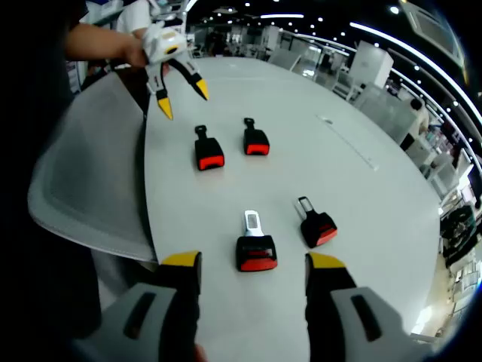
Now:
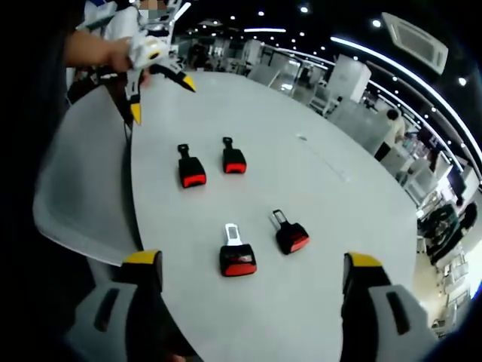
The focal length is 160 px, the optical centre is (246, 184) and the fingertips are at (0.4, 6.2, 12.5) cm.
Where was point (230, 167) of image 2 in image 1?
[251, 149]
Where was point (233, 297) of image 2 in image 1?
[249, 294]
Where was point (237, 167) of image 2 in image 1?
[259, 149]
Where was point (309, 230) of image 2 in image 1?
[337, 221]
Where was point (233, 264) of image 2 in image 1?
[250, 258]
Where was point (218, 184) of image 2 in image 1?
[237, 166]
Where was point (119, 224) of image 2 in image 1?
[127, 210]
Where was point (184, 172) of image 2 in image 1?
[201, 153]
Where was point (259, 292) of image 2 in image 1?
[279, 288]
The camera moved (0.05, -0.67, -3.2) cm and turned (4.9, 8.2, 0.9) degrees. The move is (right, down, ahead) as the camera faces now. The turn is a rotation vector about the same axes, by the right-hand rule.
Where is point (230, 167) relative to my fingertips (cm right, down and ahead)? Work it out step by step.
Same point in image 1: (251, 149)
Lens distortion: small
Corrected for the turn = (251, 149) rotated by (-4.9, -8.2, -0.9) degrees = (228, 163)
Parallax in y = 163 - 167 = -4 px, too small to triangulate
Depth by eye ≈ 35.3 cm
Right of the camera = (x - centre x) * depth / focal length = (230 - 246) * 35.3 / 160 = -3.5 cm
Down from the camera = (y - centre y) * depth / focal length = (167 - 184) * 35.3 / 160 = -3.8 cm
From the fingertips = (right, down, depth) - fingertips = (-3.5, -3.8, 35.3) - (0.4, 6.2, 12.5) = (-3.9, -10.0, 22.8) cm
Would the fingertips close on that exact spot? no
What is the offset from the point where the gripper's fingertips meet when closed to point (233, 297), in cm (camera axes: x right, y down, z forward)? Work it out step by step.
Same point in image 1: (249, 294)
Lens distortion: too large to triangulate
Depth by eye ≈ 19.0 cm
Right of the camera ≈ -1.9 cm
Down from the camera ≈ 16.5 cm
From the fingertips = (right, down, depth) - fingertips = (-1.9, 16.5, 19.0) - (0.4, 6.2, 12.5) = (-2.3, 10.3, 6.5) cm
Would the fingertips close on that exact spot? no
